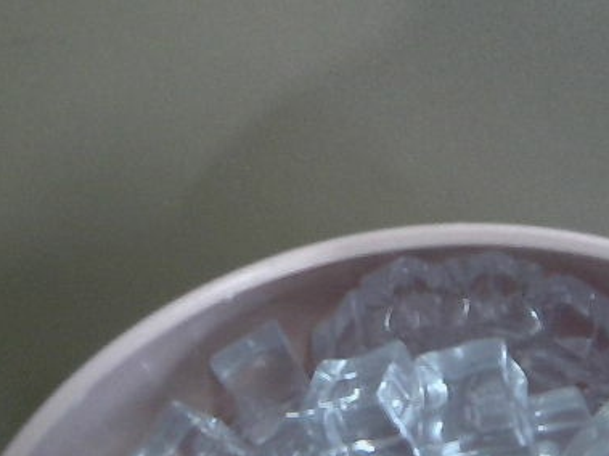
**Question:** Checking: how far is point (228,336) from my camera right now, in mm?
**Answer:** 189 millimeters or so.

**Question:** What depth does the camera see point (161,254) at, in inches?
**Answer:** 9 inches, roughly.

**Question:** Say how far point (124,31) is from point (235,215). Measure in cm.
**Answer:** The distance is about 6 centimeters.

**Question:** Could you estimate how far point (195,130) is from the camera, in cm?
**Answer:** Roughly 22 centimeters.

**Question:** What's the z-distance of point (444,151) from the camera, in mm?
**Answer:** It's about 216 millimeters away.

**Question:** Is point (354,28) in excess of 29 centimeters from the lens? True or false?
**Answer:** False.

